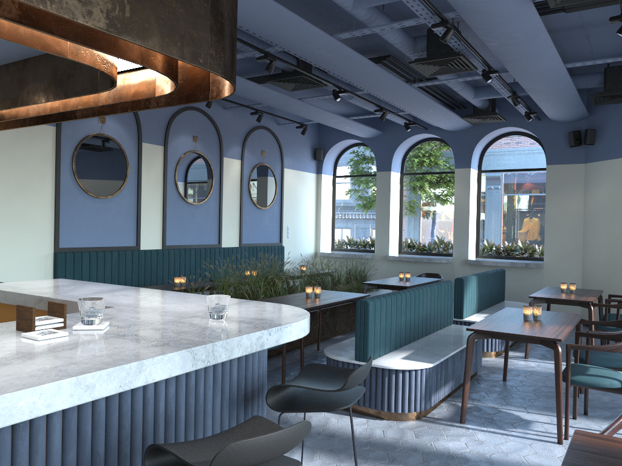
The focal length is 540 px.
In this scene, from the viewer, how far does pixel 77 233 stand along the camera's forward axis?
6.83 metres

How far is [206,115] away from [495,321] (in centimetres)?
588

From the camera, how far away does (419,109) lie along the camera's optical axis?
8310 mm

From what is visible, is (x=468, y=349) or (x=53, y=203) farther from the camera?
(x=53, y=203)

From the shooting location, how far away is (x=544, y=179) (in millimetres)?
9729

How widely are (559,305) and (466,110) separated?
12.6ft

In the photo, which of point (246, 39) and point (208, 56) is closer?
point (208, 56)

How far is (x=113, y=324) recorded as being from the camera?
227cm

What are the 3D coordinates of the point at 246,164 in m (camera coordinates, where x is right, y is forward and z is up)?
(-1.16, 9.64, 1.23)

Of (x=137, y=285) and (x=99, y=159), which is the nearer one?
(x=99, y=159)

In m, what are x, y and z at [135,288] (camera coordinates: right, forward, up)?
(-1.15, 3.53, -0.36)

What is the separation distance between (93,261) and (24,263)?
0.87 meters

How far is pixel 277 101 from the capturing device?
8.05 meters

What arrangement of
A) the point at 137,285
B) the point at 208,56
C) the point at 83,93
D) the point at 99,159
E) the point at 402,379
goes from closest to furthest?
the point at 208,56 → the point at 83,93 → the point at 402,379 → the point at 99,159 → the point at 137,285

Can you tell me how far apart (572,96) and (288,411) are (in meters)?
6.93

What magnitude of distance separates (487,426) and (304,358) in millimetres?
2523

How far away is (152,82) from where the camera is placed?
2865mm

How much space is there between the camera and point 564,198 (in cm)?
910

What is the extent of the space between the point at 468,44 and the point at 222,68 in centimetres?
393

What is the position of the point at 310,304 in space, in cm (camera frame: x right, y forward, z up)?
(0, 539, -71)

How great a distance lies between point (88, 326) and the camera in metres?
2.13

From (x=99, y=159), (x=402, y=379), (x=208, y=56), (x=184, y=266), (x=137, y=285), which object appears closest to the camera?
(x=208, y=56)

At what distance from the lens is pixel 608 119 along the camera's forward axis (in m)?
8.44
